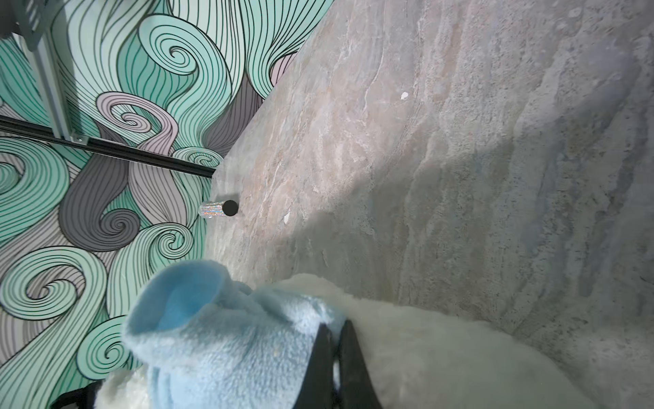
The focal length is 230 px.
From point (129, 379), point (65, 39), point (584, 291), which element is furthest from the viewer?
point (65, 39)

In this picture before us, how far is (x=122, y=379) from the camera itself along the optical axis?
9.78 inches

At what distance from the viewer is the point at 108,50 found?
48.0 cm

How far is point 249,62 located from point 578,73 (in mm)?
561

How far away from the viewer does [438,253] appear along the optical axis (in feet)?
0.607

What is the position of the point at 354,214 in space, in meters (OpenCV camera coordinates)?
(0.021, 0.014, 0.264)

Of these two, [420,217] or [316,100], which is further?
[316,100]

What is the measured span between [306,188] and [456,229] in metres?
0.225

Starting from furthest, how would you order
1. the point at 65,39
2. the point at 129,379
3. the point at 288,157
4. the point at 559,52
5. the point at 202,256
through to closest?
the point at 202,256 → the point at 65,39 → the point at 288,157 → the point at 129,379 → the point at 559,52

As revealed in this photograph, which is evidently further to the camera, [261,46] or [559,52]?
[261,46]

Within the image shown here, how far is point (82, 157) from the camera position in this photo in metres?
0.686

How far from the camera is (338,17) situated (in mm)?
362

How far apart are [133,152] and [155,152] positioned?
5.9cm

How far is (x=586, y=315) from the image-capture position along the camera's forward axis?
12.1 centimetres

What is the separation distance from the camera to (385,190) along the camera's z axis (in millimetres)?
235

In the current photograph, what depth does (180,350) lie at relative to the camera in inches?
3.46

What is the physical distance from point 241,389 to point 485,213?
0.172m

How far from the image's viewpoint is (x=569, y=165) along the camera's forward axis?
5.32 inches

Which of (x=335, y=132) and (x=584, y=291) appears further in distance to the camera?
(x=335, y=132)

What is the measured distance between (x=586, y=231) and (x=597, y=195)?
0.062ft

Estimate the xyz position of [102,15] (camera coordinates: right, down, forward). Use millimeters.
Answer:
(-432, -320, 424)

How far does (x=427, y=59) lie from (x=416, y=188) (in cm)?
11.9

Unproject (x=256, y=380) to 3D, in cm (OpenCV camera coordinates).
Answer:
(-3.0, 6.3, 8.6)
